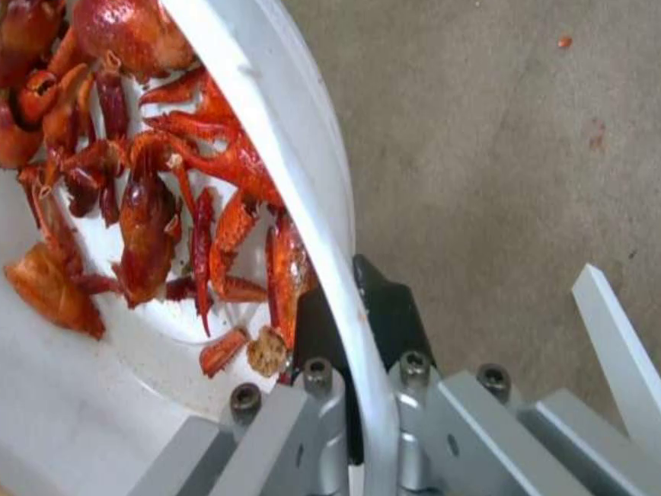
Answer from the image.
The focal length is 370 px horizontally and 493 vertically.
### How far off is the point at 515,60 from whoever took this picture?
Somewhere near 26.4 in.

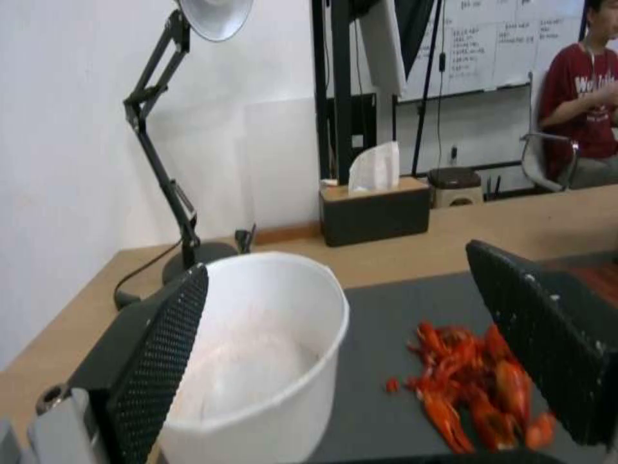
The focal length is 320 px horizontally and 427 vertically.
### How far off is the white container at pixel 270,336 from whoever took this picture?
Somewhere near 16.8 in.

